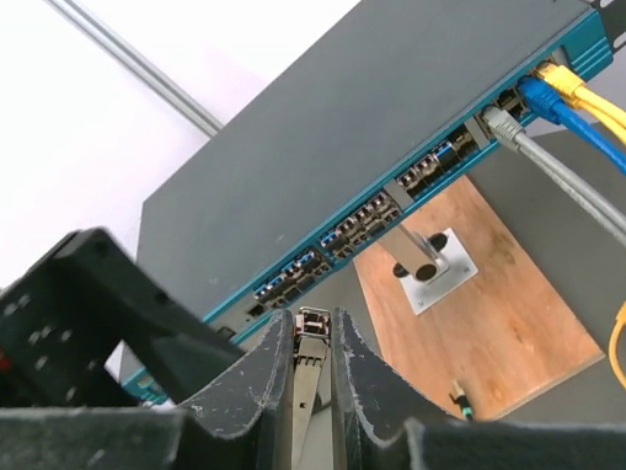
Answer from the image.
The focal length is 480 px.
Depth reading at the brown board at (488, 309)? Tell me briefly.

The depth is 0.553 meters.

Estimate how far point (482, 122) lies from the brown board at (488, 309) in the physical scene. Tell me briefly.

It comes to 0.301 meters.

I'd like the distance from the camera to point (531, 391). Tell me briefly.

Estimated at 0.462 meters.

Tell me which of the metal post at (421, 258) and the silver stick-shaped module at (306, 359) is more distant from the lens. Tell me briefly.

I think the metal post.

Quick one: depth of point (599, 415)? Tell me briefly.

0.417 meters or so.

How far back from the lens is point (566, 241)? Tell me briefly.

Looks like 0.541 meters.

